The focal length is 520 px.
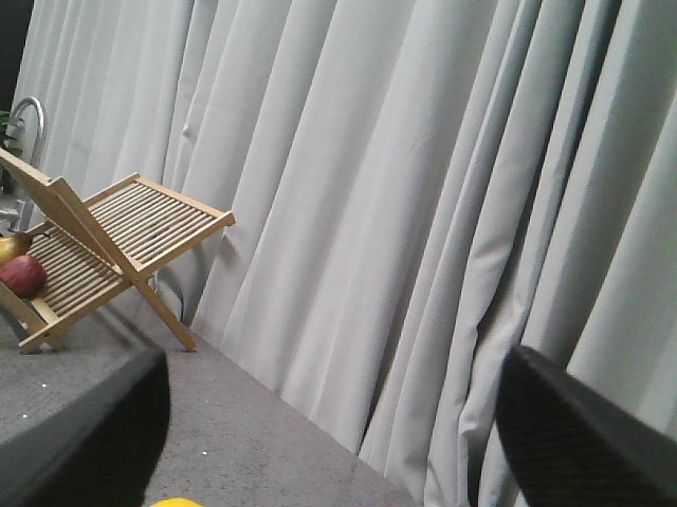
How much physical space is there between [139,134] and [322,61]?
75.2cm

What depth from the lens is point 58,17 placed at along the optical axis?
1998 millimetres

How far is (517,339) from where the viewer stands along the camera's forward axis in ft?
2.033

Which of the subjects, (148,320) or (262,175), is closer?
(262,175)

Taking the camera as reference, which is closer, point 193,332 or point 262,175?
point 262,175

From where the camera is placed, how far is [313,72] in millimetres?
961

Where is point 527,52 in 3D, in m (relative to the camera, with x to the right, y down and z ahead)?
(0.237, -0.244, 0.669)

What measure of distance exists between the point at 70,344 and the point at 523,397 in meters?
0.924

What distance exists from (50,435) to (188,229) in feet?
3.080

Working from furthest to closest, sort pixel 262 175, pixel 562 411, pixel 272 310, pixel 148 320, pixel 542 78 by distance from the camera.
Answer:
pixel 148 320, pixel 262 175, pixel 272 310, pixel 542 78, pixel 562 411

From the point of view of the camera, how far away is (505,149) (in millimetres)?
662

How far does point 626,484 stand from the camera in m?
0.065

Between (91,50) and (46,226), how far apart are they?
85.2 cm

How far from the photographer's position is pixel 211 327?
1.060 metres

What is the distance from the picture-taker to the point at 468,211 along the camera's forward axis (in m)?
0.682

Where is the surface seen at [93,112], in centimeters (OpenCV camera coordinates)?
(-80.1, -41.9, 168.2)

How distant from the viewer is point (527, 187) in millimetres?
658
